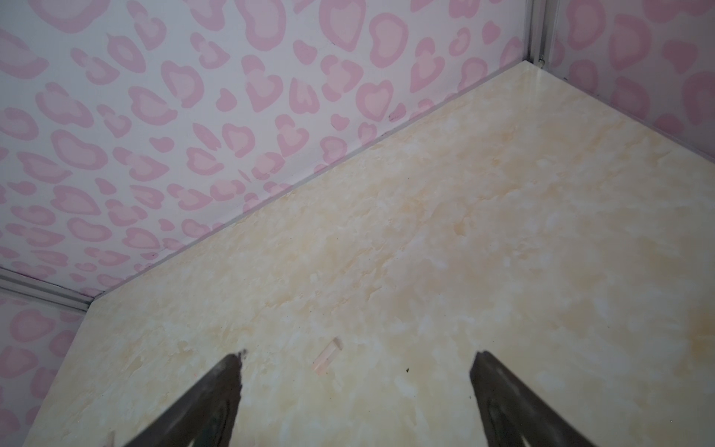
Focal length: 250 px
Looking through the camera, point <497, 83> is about 0.440 m away.
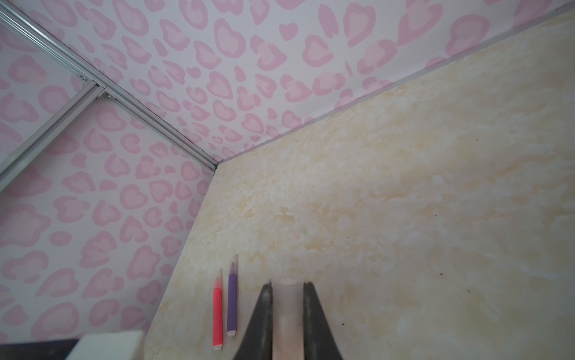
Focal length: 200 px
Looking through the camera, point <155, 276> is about 0.618 m away.
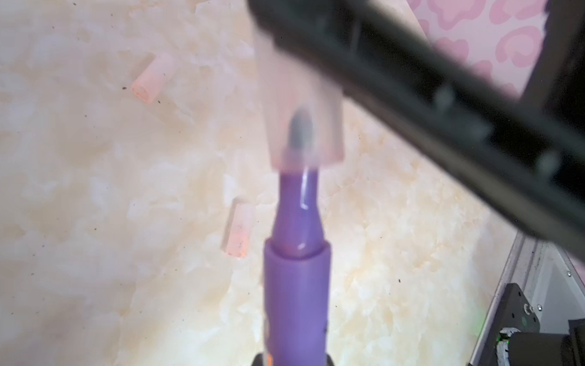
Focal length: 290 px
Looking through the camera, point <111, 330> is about 0.156 m away.
